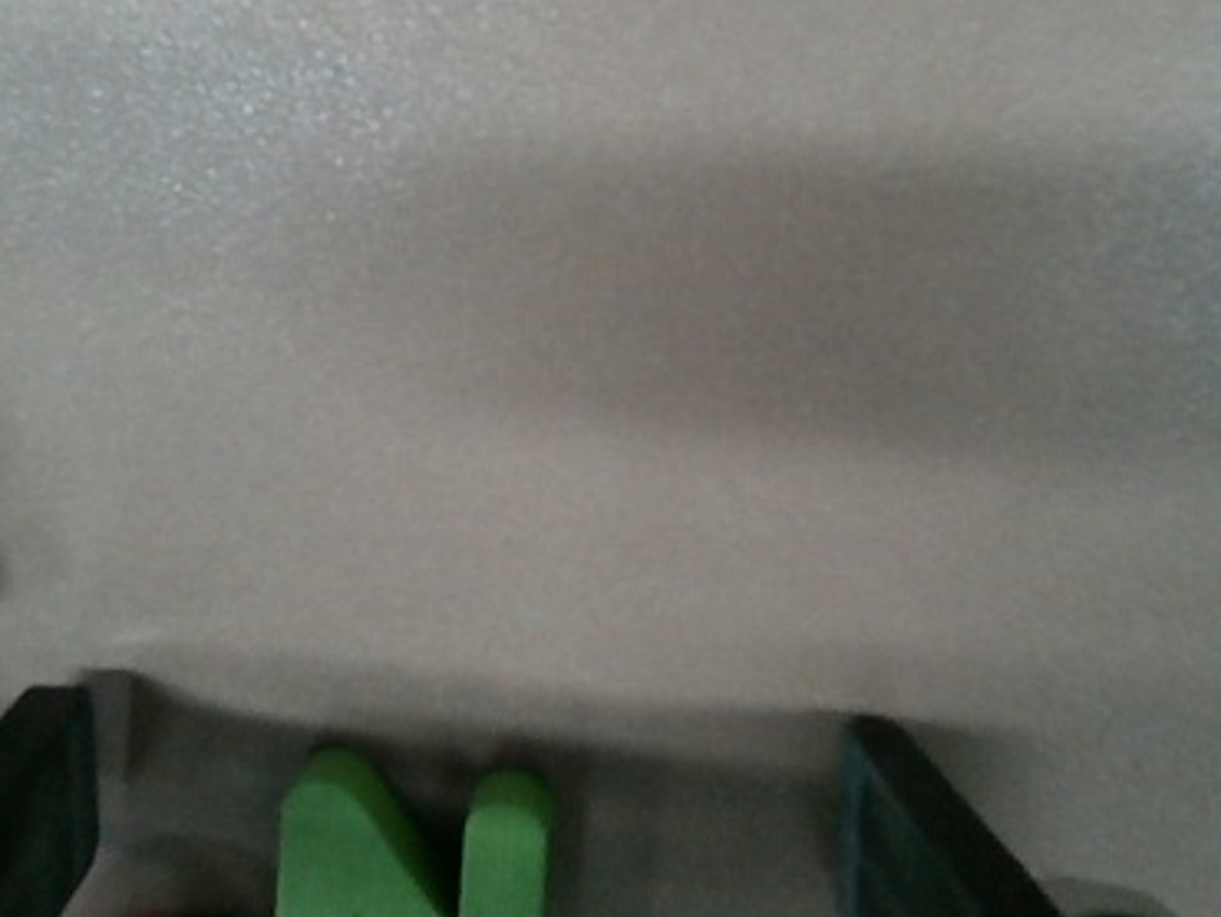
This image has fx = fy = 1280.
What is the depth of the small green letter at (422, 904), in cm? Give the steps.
Real span ≈ 2.9 cm
Edge pixels: (277, 896), (544, 911)
Span in pixels = √((544 - 277)² + (911 - 896)²) = 267 px
Depth = focal length · real span / span in pixels = 1280 · 2.9 / 267 = 13.9 cm
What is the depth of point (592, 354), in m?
0.14
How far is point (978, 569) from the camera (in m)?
0.14
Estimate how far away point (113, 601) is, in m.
0.15
